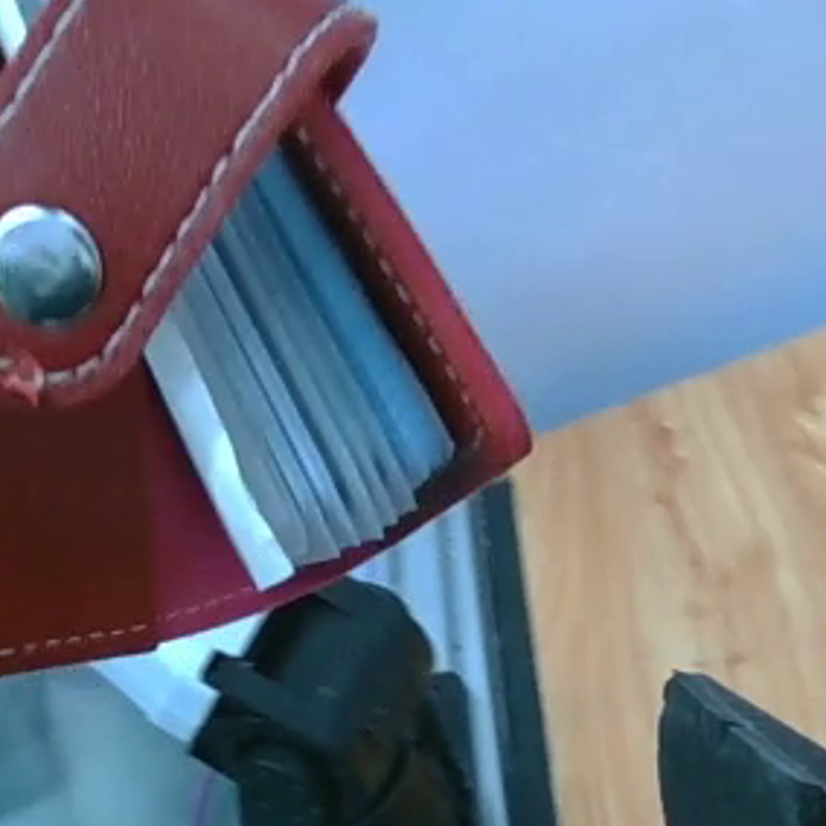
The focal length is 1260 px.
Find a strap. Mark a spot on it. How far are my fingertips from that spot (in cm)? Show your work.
Where the fingertips would meet: at (313, 704), depth ≈ 14.9 cm
Strap: at (190, 39), depth ≈ 10.5 cm
Forward = object depth - fingertip depth = 10.5 - 14.9 = -4.4 cm
Right of the fingertips ≈ -0.9 cm
Down from the fingertips ≈ -6.2 cm
Straight-line distance = sqrt(forward^2 + right^2 + down^2) = sqrt((-4.4)^2 + (-0.9)^2 + (-6.2)^2) = 7.7 cm
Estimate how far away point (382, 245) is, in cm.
11.7
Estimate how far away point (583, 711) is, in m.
0.557
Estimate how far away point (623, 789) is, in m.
0.517
